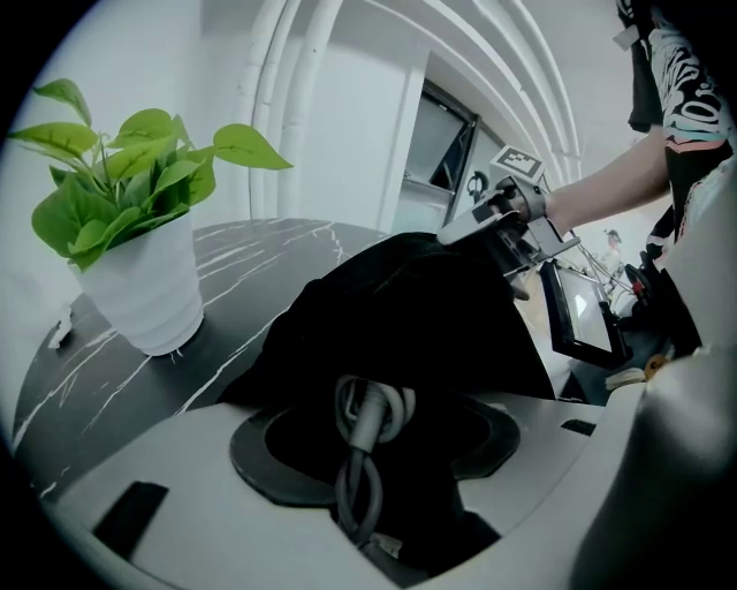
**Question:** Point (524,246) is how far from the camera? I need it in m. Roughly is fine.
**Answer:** 0.17m

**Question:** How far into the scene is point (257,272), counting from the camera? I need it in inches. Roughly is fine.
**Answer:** 8in

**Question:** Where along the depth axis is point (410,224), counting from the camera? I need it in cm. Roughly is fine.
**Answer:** 157cm

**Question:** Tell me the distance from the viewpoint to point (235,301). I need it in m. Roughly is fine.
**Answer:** 0.16m

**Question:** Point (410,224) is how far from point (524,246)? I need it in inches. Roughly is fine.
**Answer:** 61in

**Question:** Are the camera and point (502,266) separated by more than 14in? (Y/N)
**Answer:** N

